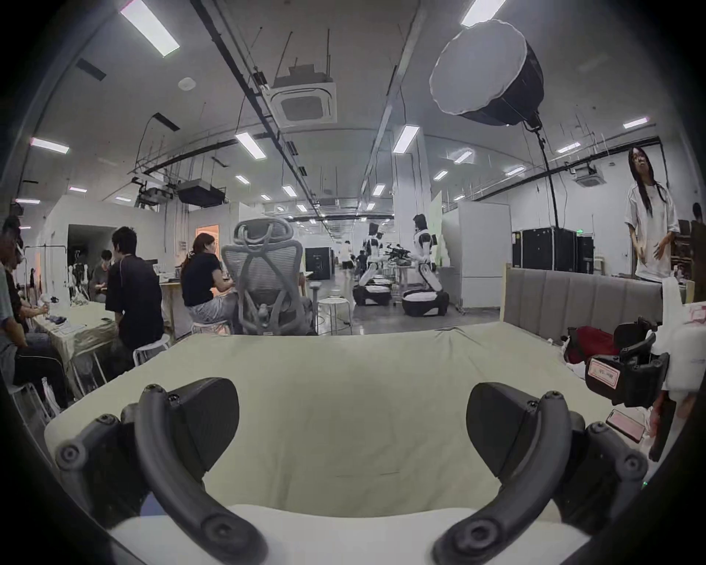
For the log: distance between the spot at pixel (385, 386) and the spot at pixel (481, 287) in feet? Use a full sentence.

As the crow flies, the spot at pixel (385, 386) to the spot at pixel (481, 287) is 9.9 feet.

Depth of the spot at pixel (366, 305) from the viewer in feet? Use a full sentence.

From where the picture was taken, the spot at pixel (366, 305) is about 12.7 feet away.

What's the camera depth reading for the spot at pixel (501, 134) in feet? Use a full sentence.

The depth of the spot at pixel (501, 134) is 14.0 feet.

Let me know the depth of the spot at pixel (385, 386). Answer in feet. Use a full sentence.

Along the camera's viewing axis, the spot at pixel (385, 386) is 2.1 feet out.

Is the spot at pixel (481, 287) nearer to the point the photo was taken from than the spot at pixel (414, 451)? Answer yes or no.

no

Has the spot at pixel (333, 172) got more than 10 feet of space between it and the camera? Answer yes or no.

yes

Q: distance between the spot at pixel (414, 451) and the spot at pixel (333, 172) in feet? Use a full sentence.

As the crow flies, the spot at pixel (414, 451) to the spot at pixel (333, 172) is 26.5 feet.

